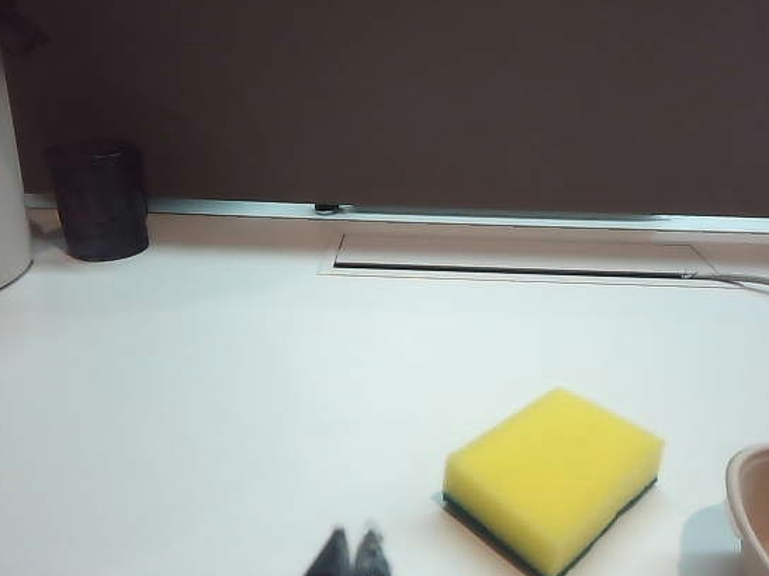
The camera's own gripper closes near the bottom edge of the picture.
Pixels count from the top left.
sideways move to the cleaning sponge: Right: 6.9 centimeters
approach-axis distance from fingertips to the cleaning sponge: 16.4 centimeters
